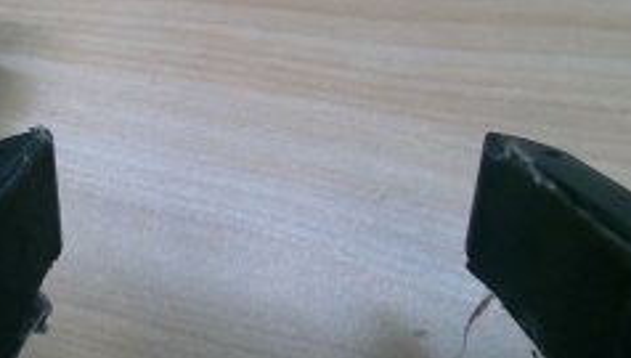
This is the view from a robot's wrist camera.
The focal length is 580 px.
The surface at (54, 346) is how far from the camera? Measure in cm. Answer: Looks like 11.2 cm.
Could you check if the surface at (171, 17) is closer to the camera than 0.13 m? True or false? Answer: false
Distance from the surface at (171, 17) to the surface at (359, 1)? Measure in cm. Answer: They're about 5.5 cm apart.
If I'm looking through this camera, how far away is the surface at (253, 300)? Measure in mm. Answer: Estimated at 122 mm.
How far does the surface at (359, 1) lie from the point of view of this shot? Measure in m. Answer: 0.170 m or so.
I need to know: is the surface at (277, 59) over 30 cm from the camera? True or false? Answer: false
